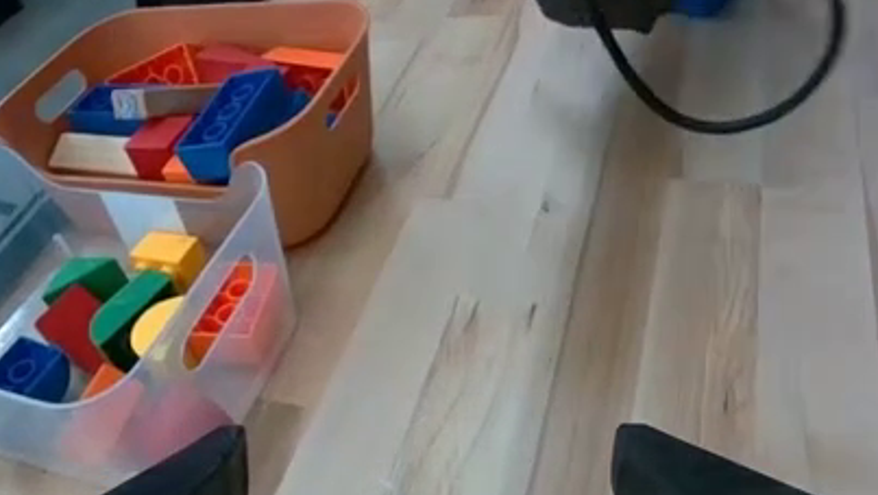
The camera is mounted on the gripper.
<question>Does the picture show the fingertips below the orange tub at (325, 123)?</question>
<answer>Yes.</answer>
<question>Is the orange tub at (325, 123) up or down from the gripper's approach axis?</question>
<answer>Up.</answer>
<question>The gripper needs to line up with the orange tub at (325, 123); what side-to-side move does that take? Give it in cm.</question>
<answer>Left by 3.1 cm.</answer>
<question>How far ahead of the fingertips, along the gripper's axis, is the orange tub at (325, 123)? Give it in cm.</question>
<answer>Roughly 27.6 cm.</answer>
